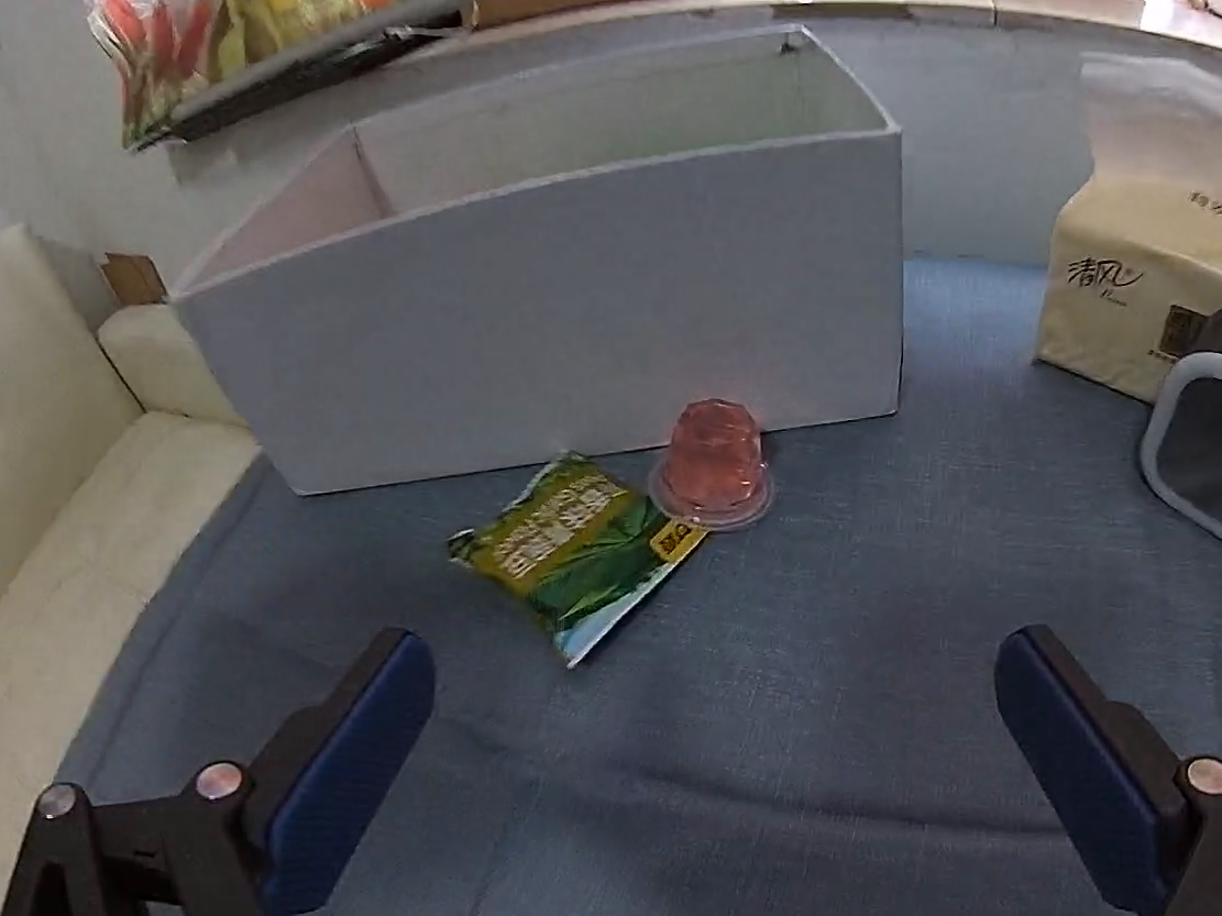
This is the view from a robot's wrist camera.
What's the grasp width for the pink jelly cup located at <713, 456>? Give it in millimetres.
42 millimetres

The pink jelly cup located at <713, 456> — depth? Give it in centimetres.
24.1 centimetres

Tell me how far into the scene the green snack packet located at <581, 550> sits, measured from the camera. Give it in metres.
0.229 metres

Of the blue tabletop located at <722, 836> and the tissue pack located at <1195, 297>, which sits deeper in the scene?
The tissue pack

